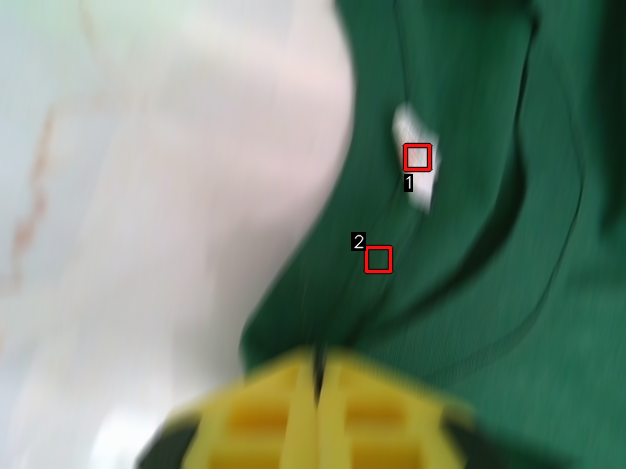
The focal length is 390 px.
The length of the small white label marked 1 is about 3.3 centimeters.
